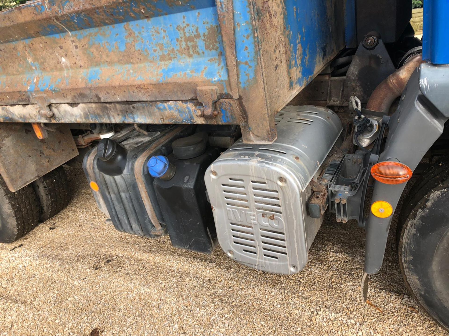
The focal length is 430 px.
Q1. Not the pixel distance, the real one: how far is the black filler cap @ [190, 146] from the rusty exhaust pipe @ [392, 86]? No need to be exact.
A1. 1.2 m.

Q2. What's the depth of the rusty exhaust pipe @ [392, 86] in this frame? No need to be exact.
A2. 2.3 m.

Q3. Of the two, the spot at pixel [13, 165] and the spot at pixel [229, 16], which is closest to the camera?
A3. The spot at pixel [229, 16].

